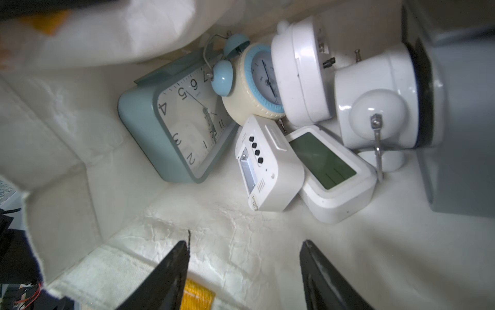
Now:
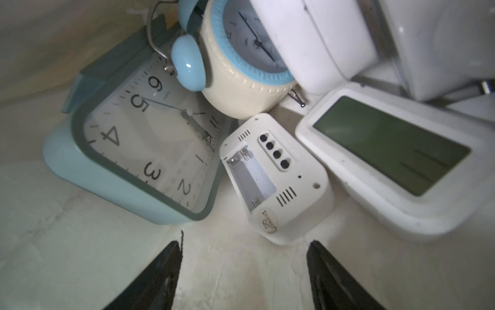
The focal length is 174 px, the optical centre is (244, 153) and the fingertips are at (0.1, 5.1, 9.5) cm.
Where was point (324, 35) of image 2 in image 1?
[304, 93]
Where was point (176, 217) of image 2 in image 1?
[184, 175]
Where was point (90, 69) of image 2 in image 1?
[168, 66]
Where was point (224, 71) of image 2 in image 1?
[243, 90]
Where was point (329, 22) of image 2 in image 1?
[308, 88]
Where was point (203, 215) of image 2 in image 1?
[200, 181]
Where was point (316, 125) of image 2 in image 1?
[290, 143]
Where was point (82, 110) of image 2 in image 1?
[160, 88]
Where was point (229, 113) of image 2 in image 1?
[236, 119]
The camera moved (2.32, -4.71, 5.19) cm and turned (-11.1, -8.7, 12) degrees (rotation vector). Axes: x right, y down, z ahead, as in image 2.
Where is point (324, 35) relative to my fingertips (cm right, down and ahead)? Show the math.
In image 1: (304, 93)
Lens distortion: small, but non-square pixels can throw off triangulation
Depth by eye ≈ 8.2 cm
Right of the camera ≈ 3.8 cm
Down from the camera ≈ -5.2 cm
From the fingertips = (right, down, depth) − fingertips = (3.8, -5.2, 8.2) − (0.1, 5.1, 9.5) = (3.7, -10.3, -1.3) cm
Between the fingers? no
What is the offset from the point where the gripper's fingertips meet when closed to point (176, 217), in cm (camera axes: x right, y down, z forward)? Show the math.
In image 1: (184, 175)
Lens distortion: small
Corrected for the turn = (184, 175) rotated by (11.1, 8.7, -12) degrees = (215, 150)
Parallax in y = 150 − 217 = -67 px
Pixels from centre = 150 − 153 = -3 px
Depth = (focal length × move down − pixels from centre × move ahead) / parallax = (174 × (-4.71) − (-3) × 5.19) / (-67) = (-819.54 − (-15.57)) / (-67) = -803.97 / (-67) = 12.0 cm
Right of the camera ≈ -4.7 cm
Down from the camera ≈ 4.1 cm
From the fingertips = (right, down, depth) − fingertips = (-4.7, 4.1, 12.0) − (0.1, 5.1, 9.5) = (-4.8, -1.0, 2.5) cm
Between the fingers? no
